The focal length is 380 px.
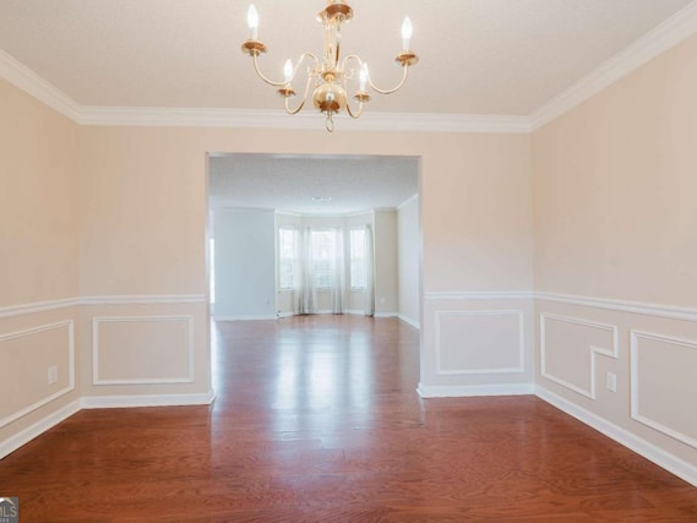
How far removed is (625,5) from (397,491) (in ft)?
9.45

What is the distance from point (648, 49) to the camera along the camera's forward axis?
241 centimetres

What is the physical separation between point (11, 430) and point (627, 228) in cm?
435

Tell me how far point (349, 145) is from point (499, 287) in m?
1.93

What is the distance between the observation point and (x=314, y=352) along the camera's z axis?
5.34 metres

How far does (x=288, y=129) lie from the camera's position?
339cm

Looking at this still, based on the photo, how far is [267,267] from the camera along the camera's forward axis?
882 centimetres

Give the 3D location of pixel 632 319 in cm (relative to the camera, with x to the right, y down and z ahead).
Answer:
(187, 38, 258)

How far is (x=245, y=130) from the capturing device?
335 centimetres

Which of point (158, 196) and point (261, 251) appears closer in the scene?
point (158, 196)

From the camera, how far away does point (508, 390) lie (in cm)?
362

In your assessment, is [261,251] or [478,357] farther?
[261,251]

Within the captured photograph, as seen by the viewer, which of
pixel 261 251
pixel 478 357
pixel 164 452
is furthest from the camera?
pixel 261 251

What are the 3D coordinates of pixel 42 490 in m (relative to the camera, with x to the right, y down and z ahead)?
(-1.70, 1.27, 2.02)

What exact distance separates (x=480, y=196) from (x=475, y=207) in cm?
11

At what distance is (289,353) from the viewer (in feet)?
17.3

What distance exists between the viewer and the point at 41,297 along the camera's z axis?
272cm

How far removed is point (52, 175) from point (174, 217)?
93 cm

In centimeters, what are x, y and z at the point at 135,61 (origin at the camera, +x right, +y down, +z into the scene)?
(-142, -133, 246)

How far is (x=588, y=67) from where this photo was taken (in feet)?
8.97

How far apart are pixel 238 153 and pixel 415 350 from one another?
11.7 ft

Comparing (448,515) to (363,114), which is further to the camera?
(363,114)

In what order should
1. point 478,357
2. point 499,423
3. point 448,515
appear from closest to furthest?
point 448,515
point 499,423
point 478,357
